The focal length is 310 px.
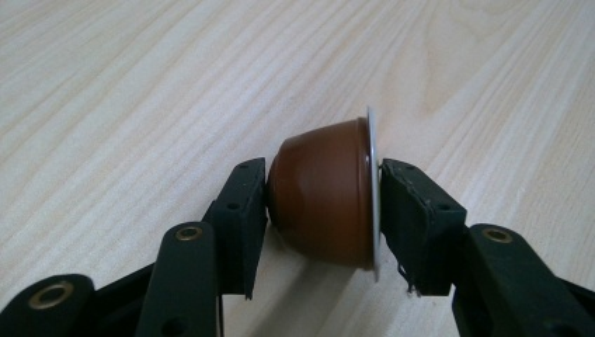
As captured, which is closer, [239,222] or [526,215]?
[239,222]

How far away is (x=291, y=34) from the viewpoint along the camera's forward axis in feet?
0.50

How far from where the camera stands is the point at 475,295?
65 mm

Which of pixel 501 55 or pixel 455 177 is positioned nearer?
pixel 455 177

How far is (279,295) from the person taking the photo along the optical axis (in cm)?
10.8

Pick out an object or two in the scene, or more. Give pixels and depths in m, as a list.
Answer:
- brown coffee capsule (319, 204): 0.084 m
- wooden table (126, 84): 0.136 m

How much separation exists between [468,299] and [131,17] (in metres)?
0.18

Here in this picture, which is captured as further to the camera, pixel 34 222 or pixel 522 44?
pixel 522 44

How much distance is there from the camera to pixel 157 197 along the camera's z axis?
0.388 feet

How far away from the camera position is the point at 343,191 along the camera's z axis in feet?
0.27

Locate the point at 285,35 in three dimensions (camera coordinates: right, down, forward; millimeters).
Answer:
(-6, -66, 152)

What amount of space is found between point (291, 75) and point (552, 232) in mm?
130

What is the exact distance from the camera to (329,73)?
14.5cm

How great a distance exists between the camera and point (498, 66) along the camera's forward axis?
155 mm

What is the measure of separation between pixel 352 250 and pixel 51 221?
11.1 cm

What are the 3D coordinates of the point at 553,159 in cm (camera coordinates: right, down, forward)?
(11.6, -0.4, 13.7)

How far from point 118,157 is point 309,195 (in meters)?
0.09

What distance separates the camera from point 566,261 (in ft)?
0.40
